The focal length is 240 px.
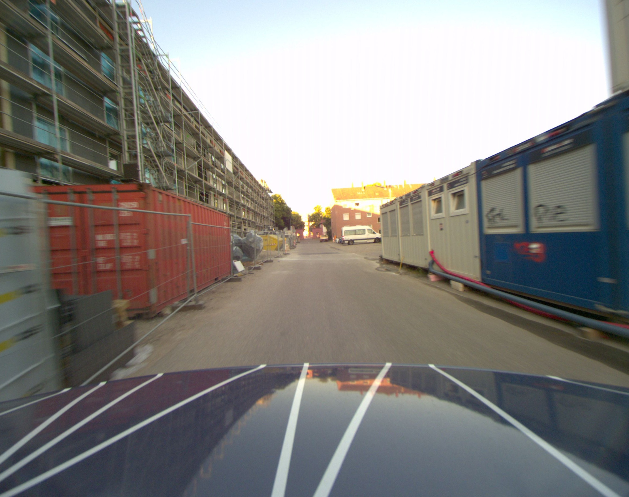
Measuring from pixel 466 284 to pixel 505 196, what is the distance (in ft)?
7.55

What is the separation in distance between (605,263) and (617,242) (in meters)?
0.32

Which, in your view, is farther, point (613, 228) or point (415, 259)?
point (415, 259)

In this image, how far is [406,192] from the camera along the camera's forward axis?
187 feet

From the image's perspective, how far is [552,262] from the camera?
4042 mm

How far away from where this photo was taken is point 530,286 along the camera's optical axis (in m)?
4.51

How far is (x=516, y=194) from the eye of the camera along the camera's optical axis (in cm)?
466

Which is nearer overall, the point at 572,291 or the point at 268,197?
the point at 572,291

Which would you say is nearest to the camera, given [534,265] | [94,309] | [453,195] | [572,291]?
[94,309]

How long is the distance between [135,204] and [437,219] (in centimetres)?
768

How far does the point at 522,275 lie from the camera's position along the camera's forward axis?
4644 millimetres

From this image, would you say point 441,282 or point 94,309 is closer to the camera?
point 94,309

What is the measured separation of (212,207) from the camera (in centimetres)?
2204

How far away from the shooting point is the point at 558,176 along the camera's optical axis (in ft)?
12.7

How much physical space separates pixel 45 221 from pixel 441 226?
313 inches

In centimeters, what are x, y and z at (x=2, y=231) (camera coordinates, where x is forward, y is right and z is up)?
(182, -245, 13)

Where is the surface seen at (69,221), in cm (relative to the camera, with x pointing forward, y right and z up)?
(229, -241, 26)

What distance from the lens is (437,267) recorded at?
7440 millimetres

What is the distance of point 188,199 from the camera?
57.0 ft

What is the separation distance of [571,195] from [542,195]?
1.56ft

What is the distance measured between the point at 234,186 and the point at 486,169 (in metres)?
30.9

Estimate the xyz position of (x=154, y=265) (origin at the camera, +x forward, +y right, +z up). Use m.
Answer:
(4.81, -3.23, -0.34)

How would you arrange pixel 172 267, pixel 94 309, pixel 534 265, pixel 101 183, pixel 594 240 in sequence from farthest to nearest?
1. pixel 101 183
2. pixel 172 267
3. pixel 534 265
4. pixel 594 240
5. pixel 94 309
